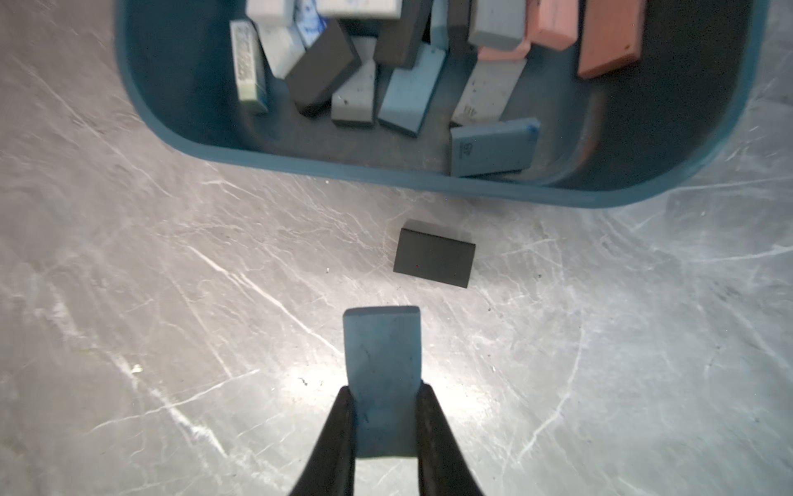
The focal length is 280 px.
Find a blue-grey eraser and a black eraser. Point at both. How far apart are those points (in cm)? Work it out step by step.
Blue-grey eraser: pixel (381, 343), depth ≈ 8.6 cm
Black eraser: pixel (434, 257), depth ≈ 16.2 cm
Offset across the image ≈ 3.6 cm
Depth offset = 16.2 − 8.6 = 7.6 cm
Total distance = √(offset across the image² + depth offset²) = √(3.6² + 7.6²) = 8.4 cm
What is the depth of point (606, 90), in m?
0.153
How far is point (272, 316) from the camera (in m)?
0.184
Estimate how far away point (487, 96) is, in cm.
15.3
